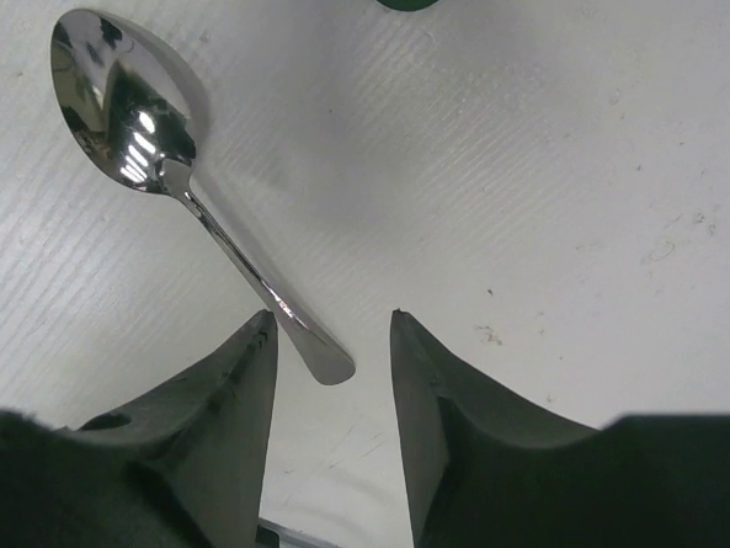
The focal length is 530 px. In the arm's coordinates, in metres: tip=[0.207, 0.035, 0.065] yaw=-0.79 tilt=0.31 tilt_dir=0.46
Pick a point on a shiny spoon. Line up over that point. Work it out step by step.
Shiny spoon: at (128, 91)
Where the gripper would land: (320, 225)
Error right in the picture ≈ -0.056 m
Error up in the picture ≈ 0.051 m
Picture right, in the arm's axes = (cos(yaw), sin(yaw)) = (cos(-0.79), sin(-0.79)) = (0.704, -0.710)
Picture up, in the arm's axes = (-sin(yaw), cos(yaw)) = (0.710, 0.704)
Move = error right · picture right + error up · picture up = -0.056 · (0.704, -0.710) + 0.051 · (0.710, 0.704) = (-0.003, 0.076) m
New position = tip + move = (0.207, 0.035) + (-0.003, 0.076) = (0.204, 0.111) m
Distance to move = √((-0.003)² + 0.076²) = 0.076 m
Lined up before the move (within 0.02 m)? 0.076 ≥ 0.02, so no
